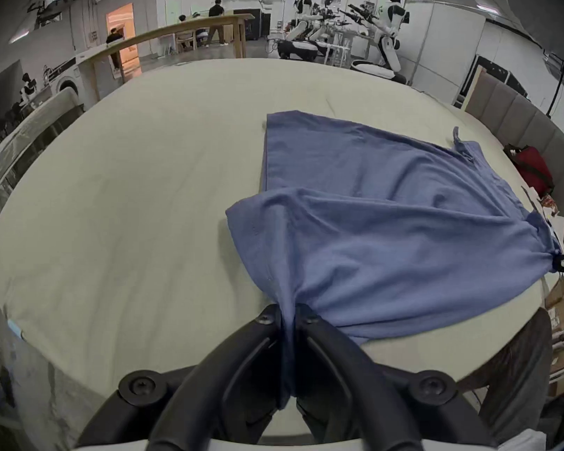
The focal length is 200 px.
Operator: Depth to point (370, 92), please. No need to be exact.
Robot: roughly 51 centimeters
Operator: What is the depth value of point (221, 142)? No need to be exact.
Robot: roughly 26 centimeters
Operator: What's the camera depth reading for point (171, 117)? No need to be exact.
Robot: roughly 32 centimeters
